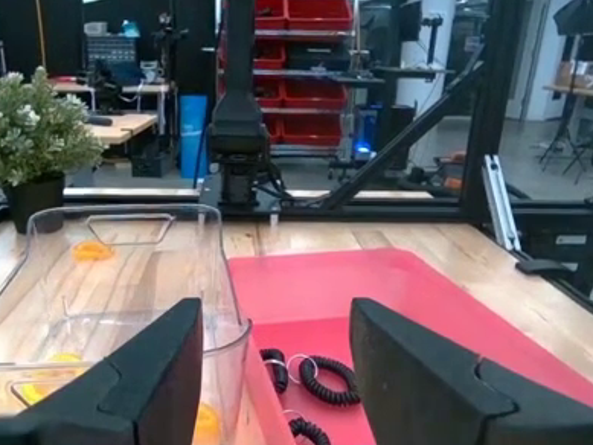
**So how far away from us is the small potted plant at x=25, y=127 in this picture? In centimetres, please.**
59.4 centimetres

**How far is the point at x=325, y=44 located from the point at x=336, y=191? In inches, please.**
118.5 inches

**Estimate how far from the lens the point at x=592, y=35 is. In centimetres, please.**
390.7 centimetres

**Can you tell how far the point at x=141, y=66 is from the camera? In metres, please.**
3.599 metres

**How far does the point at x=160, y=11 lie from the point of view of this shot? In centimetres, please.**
359.9 centimetres

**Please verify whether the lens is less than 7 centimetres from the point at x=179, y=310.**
Nope

